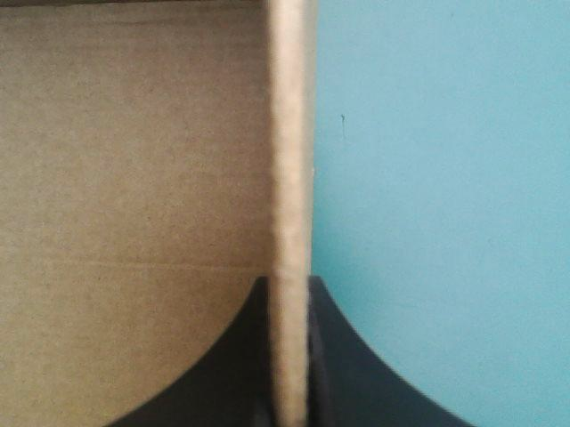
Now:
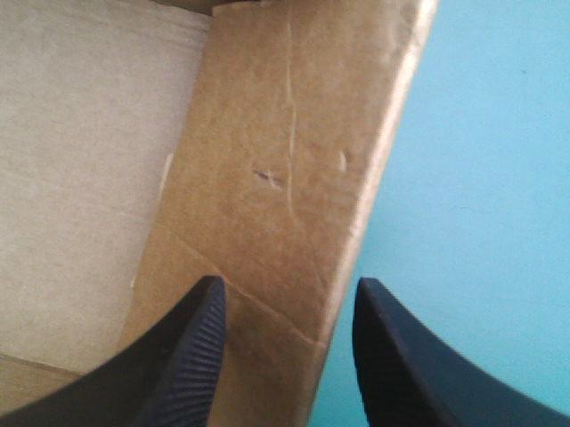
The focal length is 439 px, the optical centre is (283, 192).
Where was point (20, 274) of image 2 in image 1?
out of view
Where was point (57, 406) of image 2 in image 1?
on the gripper
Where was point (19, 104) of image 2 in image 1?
out of view
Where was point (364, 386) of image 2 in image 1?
on the gripper
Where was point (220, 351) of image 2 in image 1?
on the gripper
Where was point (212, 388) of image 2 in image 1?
on the gripper
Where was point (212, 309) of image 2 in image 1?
on the gripper
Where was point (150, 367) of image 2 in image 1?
on the gripper
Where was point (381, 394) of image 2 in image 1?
on the gripper
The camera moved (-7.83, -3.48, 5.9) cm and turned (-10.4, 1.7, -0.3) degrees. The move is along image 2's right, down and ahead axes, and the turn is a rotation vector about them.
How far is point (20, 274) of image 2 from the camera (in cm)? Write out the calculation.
Match in image 1: out of view, so can't triangulate
Depth by eye ~ 20.4 cm
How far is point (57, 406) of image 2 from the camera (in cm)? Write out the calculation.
Match in image 1: it moves with the camera, so can't triangulate
Depth by eye ~ 6.2 cm
